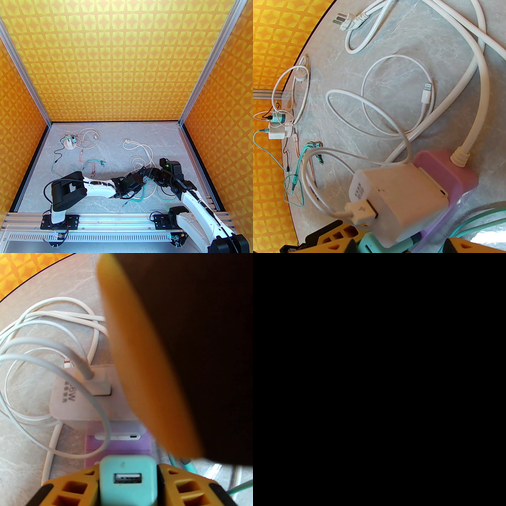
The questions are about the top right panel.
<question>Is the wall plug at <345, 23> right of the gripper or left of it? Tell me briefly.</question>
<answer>The wall plug at <345, 23> is positioned to the gripper's left.</answer>
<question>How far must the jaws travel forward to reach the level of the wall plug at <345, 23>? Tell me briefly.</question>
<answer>The approach depth from the fingertips to the wall plug at <345, 23> is about 245 mm.</answer>
